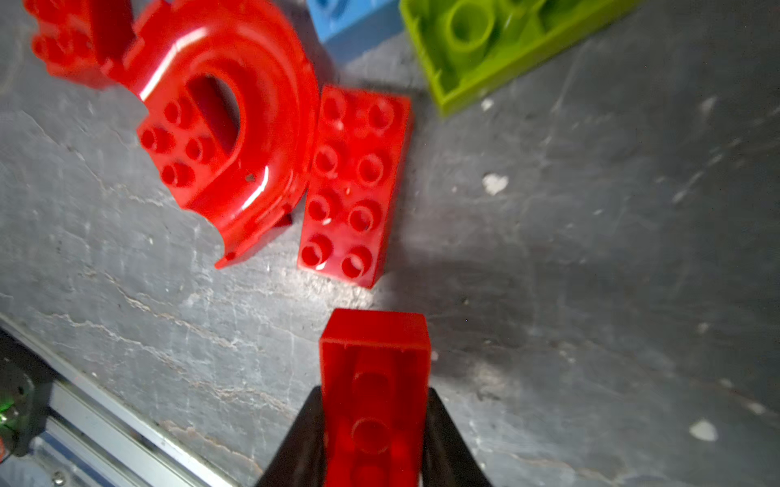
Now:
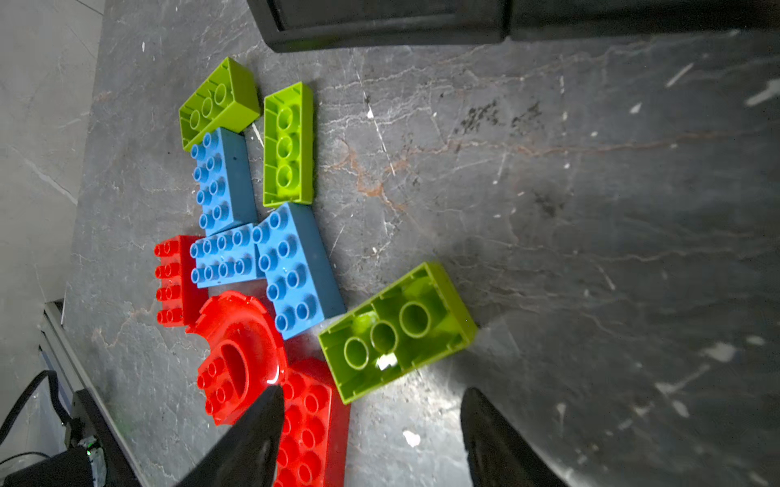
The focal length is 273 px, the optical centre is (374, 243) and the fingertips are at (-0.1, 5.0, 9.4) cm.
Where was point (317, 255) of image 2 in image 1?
out of view
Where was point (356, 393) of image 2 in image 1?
[464, 82]
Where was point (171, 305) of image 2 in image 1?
[62, 30]
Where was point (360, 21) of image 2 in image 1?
out of view
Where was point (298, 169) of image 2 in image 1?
out of view
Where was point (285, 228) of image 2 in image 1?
out of view
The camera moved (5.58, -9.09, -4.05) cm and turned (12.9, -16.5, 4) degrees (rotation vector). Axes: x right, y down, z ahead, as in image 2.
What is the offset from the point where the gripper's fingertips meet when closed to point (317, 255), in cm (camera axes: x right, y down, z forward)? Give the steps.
Same point in image 1: out of view, so can't triangulate
Depth: about 14.9 cm
Right of the camera = (x - centre x) * depth / focal length = (317 - 374) * 14.9 / 273 = -3.1 cm
Down from the camera = (y - centre y) * depth / focal length = (255 - 243) * 14.9 / 273 = 0.7 cm
From the fingertips = (right, down, depth) - fingertips = (-3.1, 0.7, 14.9) - (-0.1, 5.0, 9.4) = (-3.0, -4.3, 5.5) cm
Between the fingers? no
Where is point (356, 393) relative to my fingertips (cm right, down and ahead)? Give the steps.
Same point in image 1: (464, 82)
Lens distortion: small
Corrected for the turn = (464, 82) rotated by (-12.9, 16.5, -4) degrees = (537, 132)
Disparity in y = 132 - 393 = -261 px
Pixels from centre = 132 - 243 = -111 px
Depth = (focal length * move down - pixels from centre * move ahead) / disparity = (273 * (-9.09) - (-111) * (-4.05)) / (-261) = (-2481.57 - 449.55) / (-261) = -2931.12 / (-261) = 11.2 cm
Right of the camera: about -0.8 cm
Down from the camera: about 5.8 cm
From the fingertips = (right, down, depth) - fingertips = (-0.8, 5.8, 11.2) - (-0.1, 5.0, 9.4) = (-0.7, 0.8, 1.8) cm
Between the fingers? maybe
